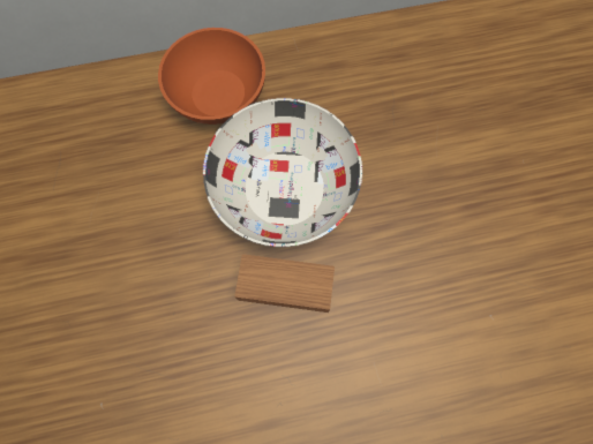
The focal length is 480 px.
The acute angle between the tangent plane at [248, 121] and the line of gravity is 24 degrees.
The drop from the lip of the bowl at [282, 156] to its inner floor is 0.05 m.
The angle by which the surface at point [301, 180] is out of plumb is 90 degrees.
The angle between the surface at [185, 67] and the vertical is 33 degrees.
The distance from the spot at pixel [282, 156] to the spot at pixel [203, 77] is 0.12 m.
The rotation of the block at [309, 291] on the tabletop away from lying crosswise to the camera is 8 degrees.
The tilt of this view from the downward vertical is 15 degrees.
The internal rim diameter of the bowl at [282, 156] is 0.13 m.
